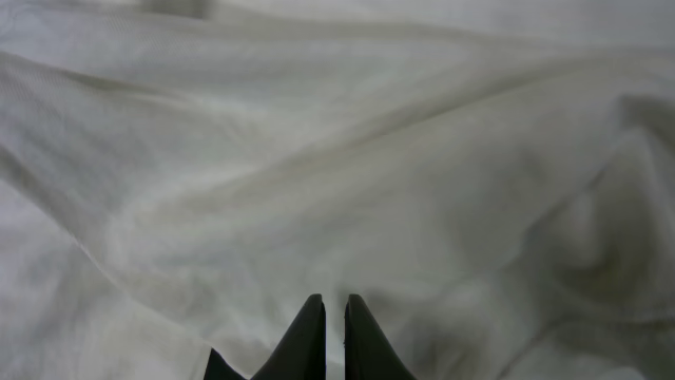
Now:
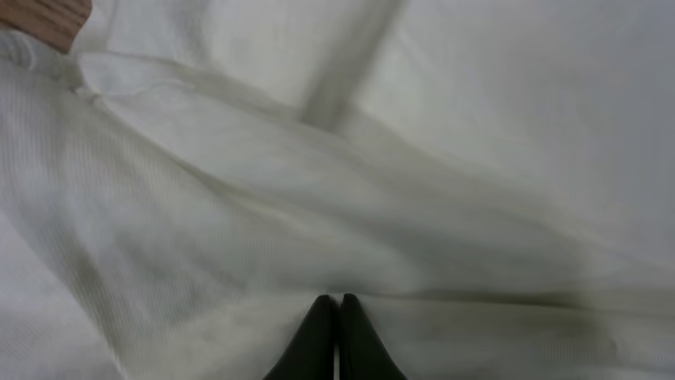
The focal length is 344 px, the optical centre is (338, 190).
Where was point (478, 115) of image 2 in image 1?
out of view
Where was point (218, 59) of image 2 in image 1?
out of view
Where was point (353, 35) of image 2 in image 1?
out of view
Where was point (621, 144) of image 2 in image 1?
out of view
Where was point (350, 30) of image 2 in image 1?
out of view
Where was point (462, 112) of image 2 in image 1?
out of view
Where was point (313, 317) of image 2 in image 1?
on the gripper
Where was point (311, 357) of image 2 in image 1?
on the gripper
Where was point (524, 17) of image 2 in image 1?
out of view
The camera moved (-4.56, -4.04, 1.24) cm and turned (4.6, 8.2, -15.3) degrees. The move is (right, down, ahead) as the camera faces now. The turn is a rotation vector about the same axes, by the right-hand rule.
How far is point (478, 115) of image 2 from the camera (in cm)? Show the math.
Match in image 1: out of view, so can't triangulate
Estimated depth ≈ 10.7 cm
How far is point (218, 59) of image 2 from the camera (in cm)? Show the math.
Match in image 1: out of view, so can't triangulate
Estimated depth ≈ 8.5 cm
